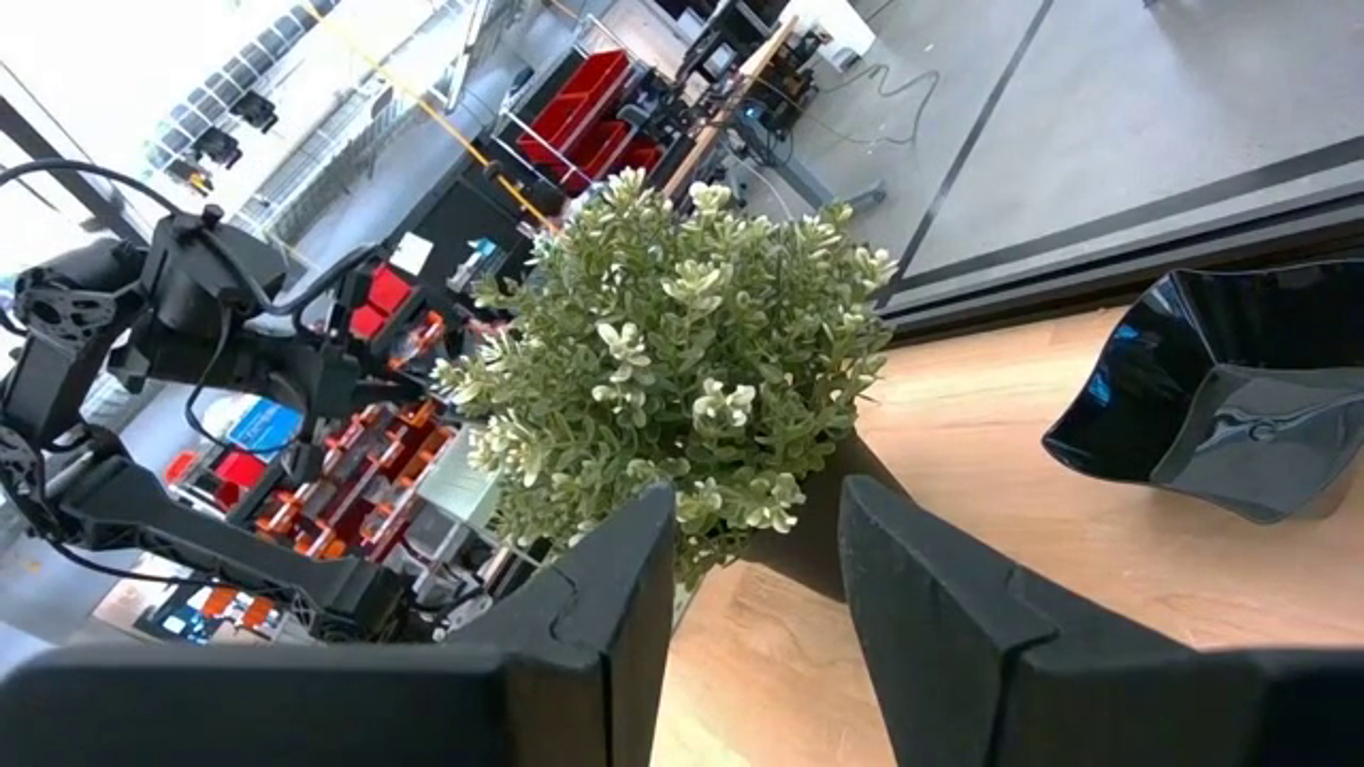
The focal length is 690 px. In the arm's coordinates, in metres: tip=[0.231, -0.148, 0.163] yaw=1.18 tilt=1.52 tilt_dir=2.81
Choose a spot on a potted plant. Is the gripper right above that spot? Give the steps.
Potted plant: at (678, 365)
Where the gripper would land: below the picture
Gap right in the picture: about -0.035 m
Gap up in the picture: about 0.137 m
Picture right, in the arm's axes = (cos(yaw), sin(yaw)) = (cos(1.18), sin(1.18)) = (0.381, 0.925)
Picture up, in the arm's axes = (-sin(yaw), cos(yaw)) = (-0.925, 0.381)
Move = gap right * picture right + gap up * picture up = -0.035 * (0.381, 0.925) + 0.137 * (-0.925, 0.381) = (-0.140, 0.020) m
New position = tip + move = (0.231, -0.148) + (-0.140, 0.020) = (0.091, -0.128) m
Length of the move = sqrt((-0.140)^2 + 0.020^2) = 0.141 m
Lined up (within 0.02 m)? 0.141 >= 0.02, so no
